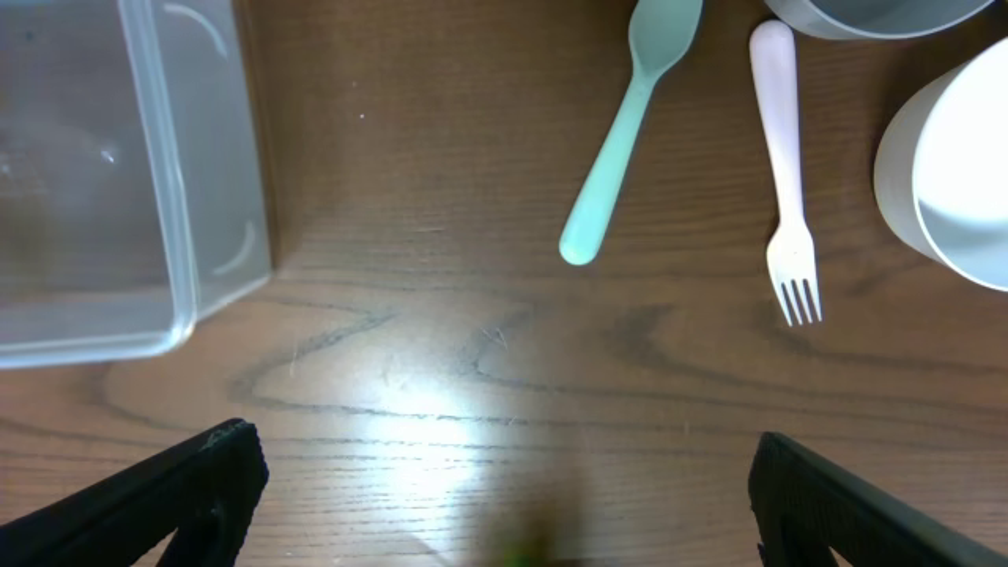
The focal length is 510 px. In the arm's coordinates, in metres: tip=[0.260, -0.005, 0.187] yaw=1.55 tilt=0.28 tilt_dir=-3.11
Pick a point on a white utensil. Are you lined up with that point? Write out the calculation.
White utensil: at (772, 44)
Where the gripper would land: (506, 291)
Offset right in the image ≈ 0.134 m
Offset up in the image ≈ 0.131 m
Image right, in the arm's axes = (cos(yaw), sin(yaw)) = (cos(1.55), sin(1.55)) = (0.021, 1.000)
Image up, in the arm's axes = (-sin(yaw), cos(yaw)) = (-1.000, 0.021)
Move = offset right × image right + offset up × image up = 0.134 × (0.021, 1.000) + 0.131 × (-1.000, 0.021) = (-0.128, 0.137) m
Target = tip + move = (0.260, -0.005) + (-0.128, 0.137) = (0.132, 0.132) m
Length of the move = √((-0.128)² + 0.137²) = 0.187 m
Lined up (within 0.02 m)? 0.187 ≥ 0.02, so no
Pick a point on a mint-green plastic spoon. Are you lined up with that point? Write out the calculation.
Mint-green plastic spoon: at (655, 54)
Where the gripper would land: (506, 291)
Offset right in the image ≈ 0.075 m
Offset up in the image ≈ 0.126 m
Image right, in the arm's axes = (cos(yaw), sin(yaw)) = (cos(1.55), sin(1.55)) = (0.021, 1.000)
Image up, in the arm's axes = (-sin(yaw), cos(yaw)) = (-1.000, 0.021)
Move = offset right × image right + offset up × image up = 0.075 × (0.021, 1.000) + 0.126 × (-1.000, 0.021) = (-0.124, 0.078) m
Target = tip + move = (0.260, -0.005) + (-0.124, 0.078) = (0.136, 0.073) m
Length of the move = √((-0.124)² + 0.078²) = 0.146 m
Lined up (within 0.02 m)? 0.146 ≥ 0.02, so no
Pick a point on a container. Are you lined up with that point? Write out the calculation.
Container: at (134, 238)
Where the gripper would land: (506, 291)
Offset right in the image ≈ -0.217 m
Offset up in the image ≈ 0.029 m
Image right, in the arm's axes = (cos(yaw), sin(yaw)) = (cos(1.55), sin(1.55)) = (0.021, 1.000)
Image up, in the arm's axes = (-sin(yaw), cos(yaw)) = (-1.000, 0.021)
Move = offset right × image right + offset up × image up = -0.217 × (0.021, 1.000) + 0.029 × (-1.000, 0.021) = (-0.034, -0.216) m
Target = tip + move = (0.260, -0.005) + (-0.034, -0.216) = (0.226, -0.221) m
Length of the move = √((-0.034)² + (-0.216)²) = 0.219 m
Lined up (within 0.02 m)? 0.219 ≥ 0.02, so no
